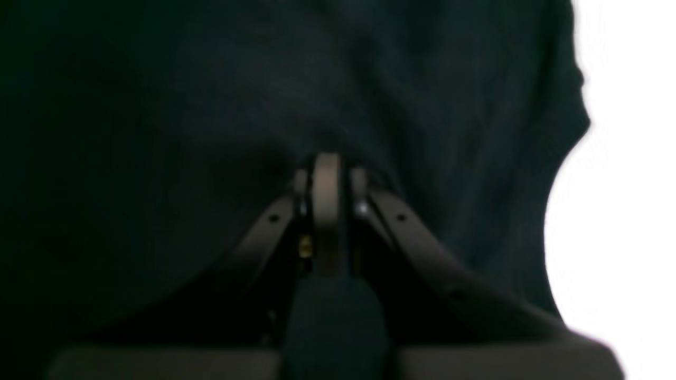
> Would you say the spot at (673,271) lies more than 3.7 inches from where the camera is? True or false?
true
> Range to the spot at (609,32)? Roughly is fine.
9 inches
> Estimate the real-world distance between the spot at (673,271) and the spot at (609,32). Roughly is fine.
8 inches
